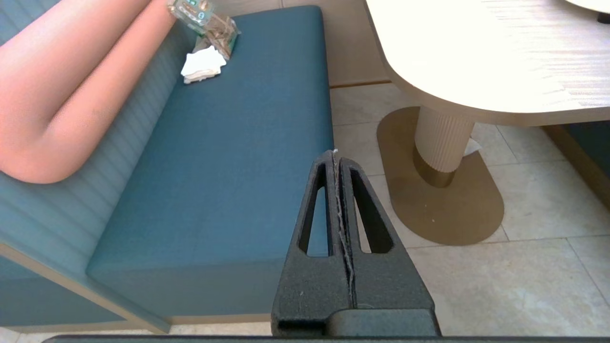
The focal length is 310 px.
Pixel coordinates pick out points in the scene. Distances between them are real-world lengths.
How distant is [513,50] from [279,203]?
47.4cm

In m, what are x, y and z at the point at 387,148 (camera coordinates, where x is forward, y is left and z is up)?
(1.342, -0.356, 0.111)

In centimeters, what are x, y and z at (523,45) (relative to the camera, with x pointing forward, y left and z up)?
(42.5, -30.4, 17.9)

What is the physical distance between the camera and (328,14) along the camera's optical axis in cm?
140.1

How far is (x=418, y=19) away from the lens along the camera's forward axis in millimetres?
510

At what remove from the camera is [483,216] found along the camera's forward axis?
3.540 feet

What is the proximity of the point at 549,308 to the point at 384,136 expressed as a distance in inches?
32.93

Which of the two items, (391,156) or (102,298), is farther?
(391,156)

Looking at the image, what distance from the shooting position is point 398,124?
1.431 metres

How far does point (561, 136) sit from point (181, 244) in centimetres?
143.7

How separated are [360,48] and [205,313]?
1.325 m

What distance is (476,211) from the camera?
3.595 ft

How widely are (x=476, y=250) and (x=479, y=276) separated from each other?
86 millimetres

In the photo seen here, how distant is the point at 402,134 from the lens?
1.386 meters

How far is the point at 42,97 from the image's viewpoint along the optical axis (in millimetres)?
545

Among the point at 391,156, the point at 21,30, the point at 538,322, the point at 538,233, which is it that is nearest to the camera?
the point at 21,30

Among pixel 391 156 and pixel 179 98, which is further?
pixel 391 156

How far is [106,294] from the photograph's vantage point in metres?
0.681

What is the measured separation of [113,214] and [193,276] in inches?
10.04

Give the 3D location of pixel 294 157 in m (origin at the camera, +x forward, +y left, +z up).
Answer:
(0.740, 0.026, 0.041)

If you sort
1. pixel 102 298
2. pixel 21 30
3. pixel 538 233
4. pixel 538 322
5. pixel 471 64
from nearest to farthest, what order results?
pixel 471 64 < pixel 21 30 < pixel 102 298 < pixel 538 322 < pixel 538 233

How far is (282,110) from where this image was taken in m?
0.864

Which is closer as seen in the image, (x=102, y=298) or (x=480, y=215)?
(x=102, y=298)
